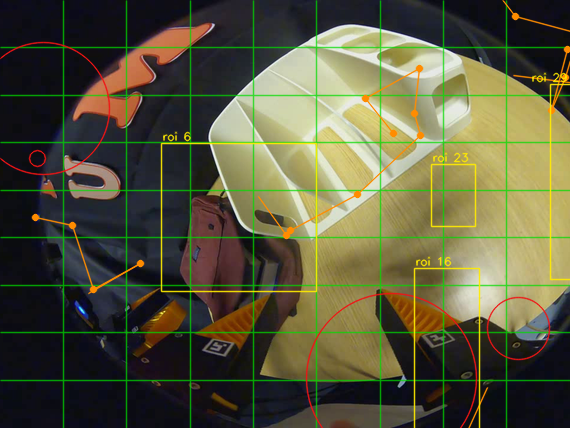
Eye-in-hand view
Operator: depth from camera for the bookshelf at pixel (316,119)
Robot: 32.7 centimeters
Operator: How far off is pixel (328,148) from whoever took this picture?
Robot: 31.6 centimeters
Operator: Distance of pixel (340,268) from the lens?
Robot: 25.9 centimeters
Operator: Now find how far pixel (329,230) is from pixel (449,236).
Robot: 17.4 centimeters
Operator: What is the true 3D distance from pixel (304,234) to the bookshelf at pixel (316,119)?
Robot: 25.0 centimeters
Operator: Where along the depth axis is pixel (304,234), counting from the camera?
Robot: 30.4 centimeters
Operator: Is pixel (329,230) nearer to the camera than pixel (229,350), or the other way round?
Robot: Pixel (229,350)
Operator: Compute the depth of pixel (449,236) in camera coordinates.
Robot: 16.4 centimeters
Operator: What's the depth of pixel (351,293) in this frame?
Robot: 23.9 centimeters
